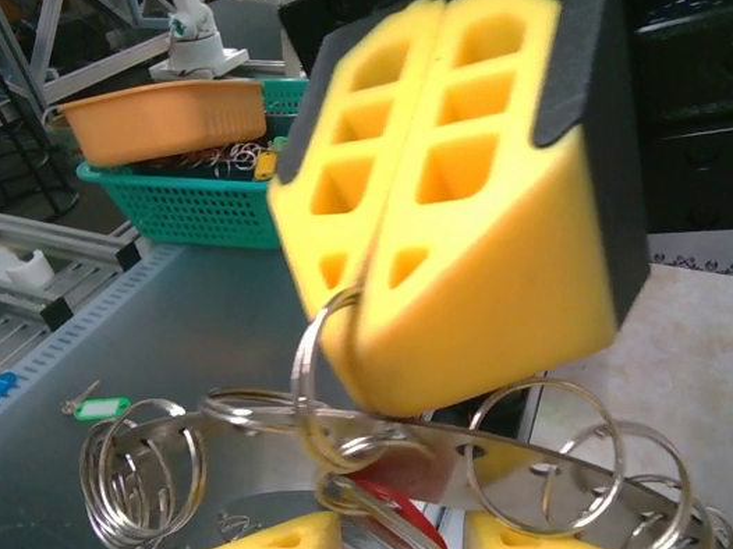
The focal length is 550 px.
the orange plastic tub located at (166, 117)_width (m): 0.069
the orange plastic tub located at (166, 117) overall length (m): 0.216
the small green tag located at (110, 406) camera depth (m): 0.493
